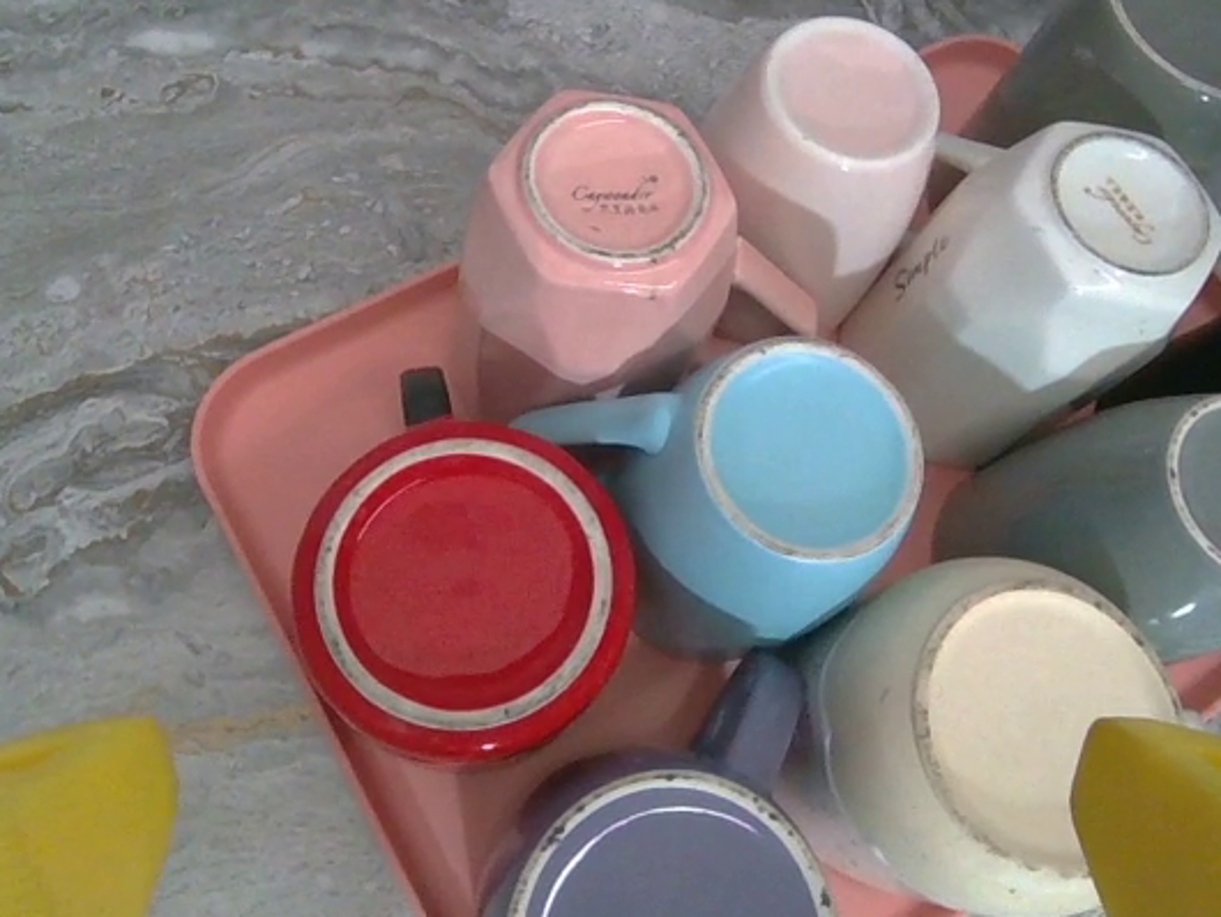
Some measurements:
Q1. With respect to the red mug seen at (464, 572), is the light blue mug seen at (770, 480) on the right or the left as seen in the photo?
A) right
B) left
A1. A) right

Q2. Camera stays still; the pink tray seen at (309, 399) moves. Right or left to be horizontally centred?
A) left
B) right
A2. B) right

Q3. In the wrist camera image, does the red mug seen at (464, 572) need to be moved right or left to be at the purple mug seen at (657, 867)?
A) right
B) left
A3. A) right

Q4. Measured from the camera, is the pink tray seen at (309, 399) closer or farther than the purple mug seen at (657, 867)?
A) farther
B) closer
A4. A) farther

Q5. The purple mug seen at (657, 867) is the goal: which vertical direction on screen gets the light blue mug seen at (770, 480) there?
A) up
B) down
A5. B) down

Q6. In the robot's view, is the red mug seen at (464, 572) narrower than 60 mm?
A) No
B) Yes
A6. A) No

Q7. In the image, to move the red mug seen at (464, 572) to the pink tray seen at (309, 399), is the direction down or up?
A) up
B) down
A7. A) up

Q8. Versus the light blue mug seen at (770, 480), is the pink tray seen at (309, 399) closer or farther in camera depth?
A) farther
B) closer
A8. A) farther

